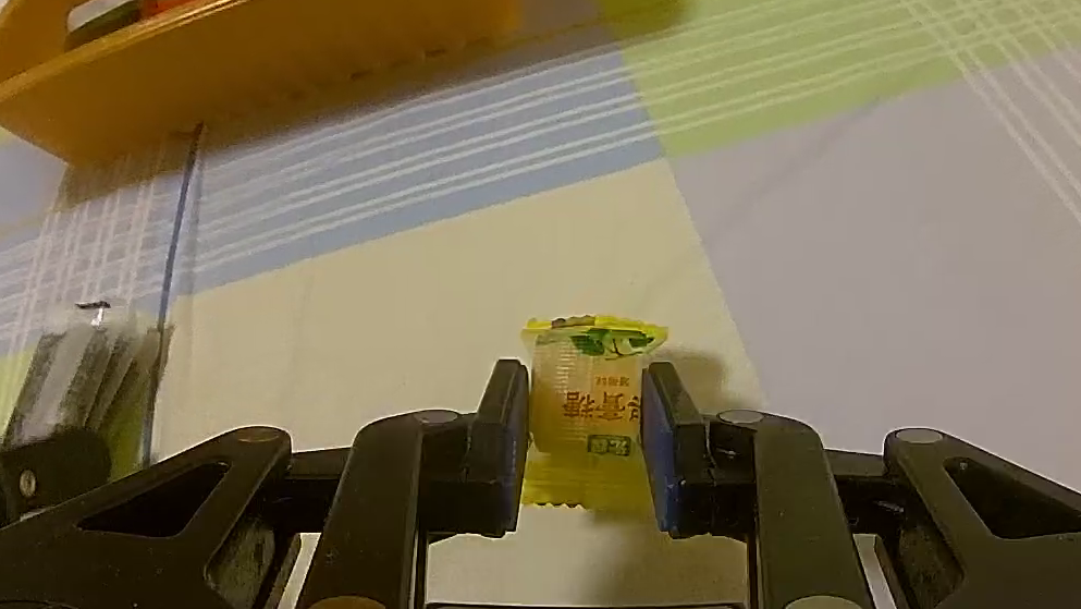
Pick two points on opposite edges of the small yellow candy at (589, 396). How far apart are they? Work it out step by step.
Real size: about 3.6 cm
Edge pixels: (580, 509), (596, 314)
Size in the image = sqrt((596 - 580)^2 + (509 - 314)^2) = 196 px
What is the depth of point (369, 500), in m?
0.07
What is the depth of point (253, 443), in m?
0.09
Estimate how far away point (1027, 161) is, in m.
0.21
